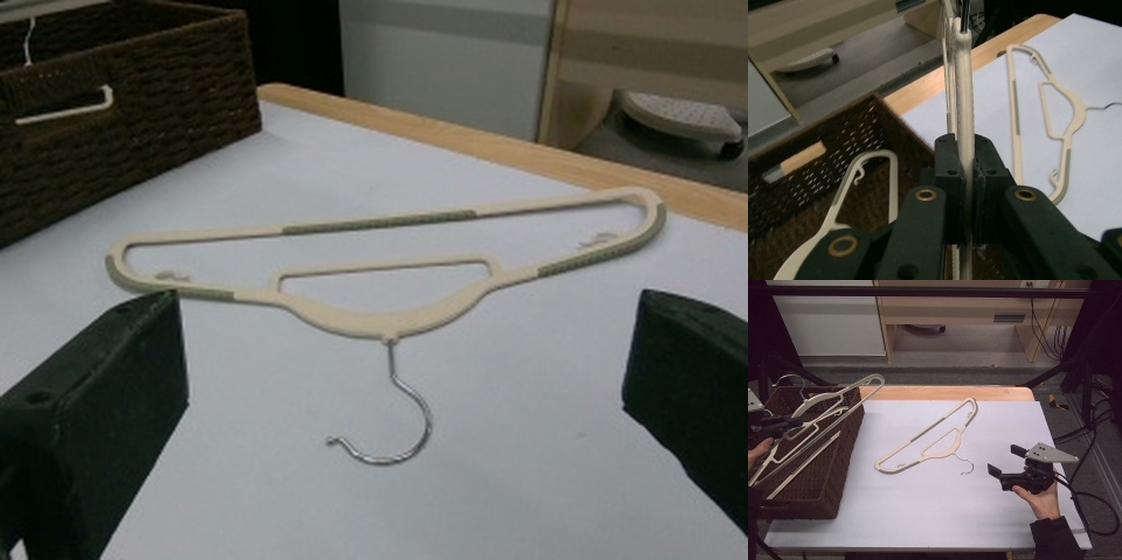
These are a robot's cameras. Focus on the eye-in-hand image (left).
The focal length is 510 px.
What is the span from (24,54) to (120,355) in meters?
0.661

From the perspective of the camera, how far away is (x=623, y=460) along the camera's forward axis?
0.233 metres

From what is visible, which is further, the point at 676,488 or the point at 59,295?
the point at 59,295

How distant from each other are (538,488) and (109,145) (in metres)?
0.421

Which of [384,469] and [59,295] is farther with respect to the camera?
[59,295]

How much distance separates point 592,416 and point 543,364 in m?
0.037

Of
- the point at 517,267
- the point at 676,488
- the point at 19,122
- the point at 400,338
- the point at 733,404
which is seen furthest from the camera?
the point at 19,122

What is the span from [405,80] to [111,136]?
140.2 centimetres

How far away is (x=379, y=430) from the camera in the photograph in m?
0.252

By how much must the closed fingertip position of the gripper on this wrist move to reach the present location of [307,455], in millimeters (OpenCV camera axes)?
(-38, 79, 131)

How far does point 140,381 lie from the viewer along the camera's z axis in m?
0.077

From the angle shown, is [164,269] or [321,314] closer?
[321,314]

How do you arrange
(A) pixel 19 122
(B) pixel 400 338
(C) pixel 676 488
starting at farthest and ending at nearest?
(A) pixel 19 122 > (B) pixel 400 338 > (C) pixel 676 488

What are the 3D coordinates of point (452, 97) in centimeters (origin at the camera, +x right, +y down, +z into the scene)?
(24.8, -58.2, 161.5)

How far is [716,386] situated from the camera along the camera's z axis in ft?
0.255

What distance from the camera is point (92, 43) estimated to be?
0.608 meters

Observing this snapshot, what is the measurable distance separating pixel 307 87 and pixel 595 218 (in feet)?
4.420

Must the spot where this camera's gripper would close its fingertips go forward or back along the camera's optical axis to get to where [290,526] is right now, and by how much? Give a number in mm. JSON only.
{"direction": "forward", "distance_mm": 105}

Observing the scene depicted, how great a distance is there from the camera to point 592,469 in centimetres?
23.0

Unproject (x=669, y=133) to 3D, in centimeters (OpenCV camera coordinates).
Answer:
(103.5, -51.2, 179.9)

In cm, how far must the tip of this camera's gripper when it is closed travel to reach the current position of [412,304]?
21.0

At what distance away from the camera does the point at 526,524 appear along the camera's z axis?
21.3 centimetres

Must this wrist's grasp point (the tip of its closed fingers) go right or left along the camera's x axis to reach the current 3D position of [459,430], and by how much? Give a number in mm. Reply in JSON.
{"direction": "right", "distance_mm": 36}

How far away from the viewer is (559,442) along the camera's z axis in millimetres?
241

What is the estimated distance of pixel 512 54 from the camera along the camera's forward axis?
1.429 m

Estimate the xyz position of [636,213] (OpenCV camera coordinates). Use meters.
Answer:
(0.195, -0.050, 0.381)

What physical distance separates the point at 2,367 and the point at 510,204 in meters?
0.361
